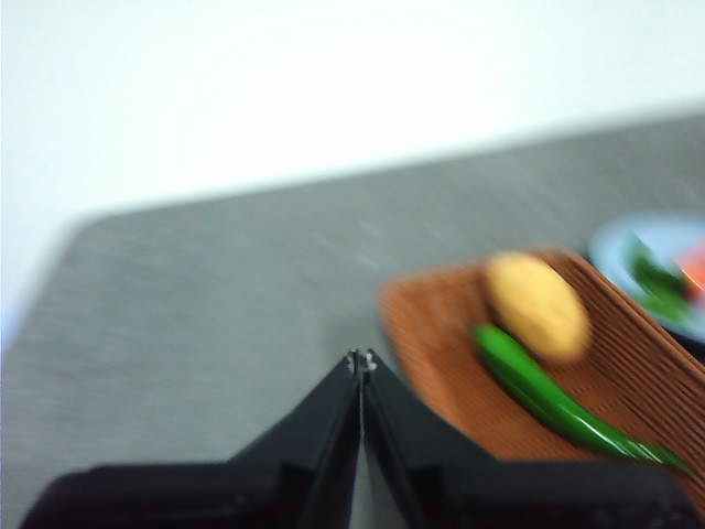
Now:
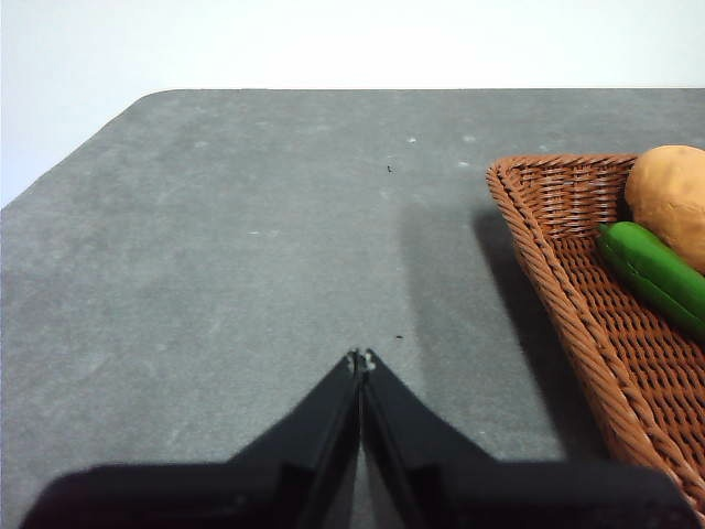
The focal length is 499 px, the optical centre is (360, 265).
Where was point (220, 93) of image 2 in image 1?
[145, 212]
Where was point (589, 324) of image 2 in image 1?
hidden
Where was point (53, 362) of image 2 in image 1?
out of view
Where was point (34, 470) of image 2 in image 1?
out of view
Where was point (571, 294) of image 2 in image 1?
hidden
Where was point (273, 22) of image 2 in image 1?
[182, 146]
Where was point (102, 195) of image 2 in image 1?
[57, 358]
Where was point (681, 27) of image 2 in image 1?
[532, 91]
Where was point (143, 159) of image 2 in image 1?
[86, 308]
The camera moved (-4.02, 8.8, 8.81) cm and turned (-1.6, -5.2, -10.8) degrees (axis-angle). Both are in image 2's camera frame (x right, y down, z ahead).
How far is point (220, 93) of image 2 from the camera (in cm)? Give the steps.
Match in image 1: (145, 212)
Lens distortion: small
Corrected for the turn = (145, 212) rotated by (1.6, 5.2, 10.8) degrees = (210, 166)
Disparity in y = 166 − 93 = 73 px
Pixels from centre = 166 − 265 = -99 px
Depth = (focal length × move down − pixels from centre × move ahead) / disparity = (499 × 8.8 − (-99) × 8.81) / 73 = (4391.2 − (-872.19)) / 73 = 5263.39 / 73 = 72.1 cm
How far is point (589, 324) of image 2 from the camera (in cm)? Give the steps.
Match in image 1: hidden, so can't triangulate
Depth by eye ≈ 21.5 cm
